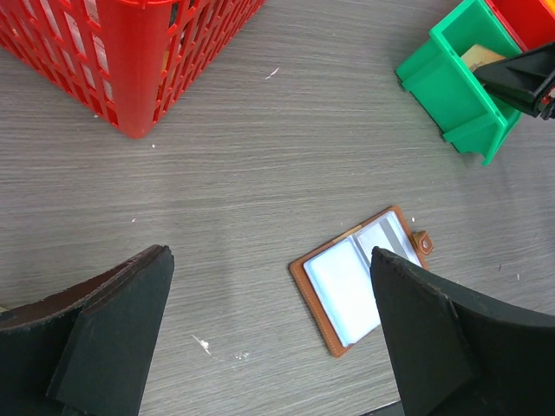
Which horizontal direction should the card holder at (421, 242) be moved so that it is in the centre of the image, not off to one side?
left

With fingertips that can travel 0.9 m in a straight line, would the gripper fail to reach the tan credit card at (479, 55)? Write 1 for yes and 0 for no.
0

Is 0.3 m of forward travel too little to carry the fingertips to the point where they line up with the card holder at (421, 242)? Write 1 for yes and 0 for no.
0

In the image, should the card holder at (421, 242) move up or down to reach the tan credit card?
up

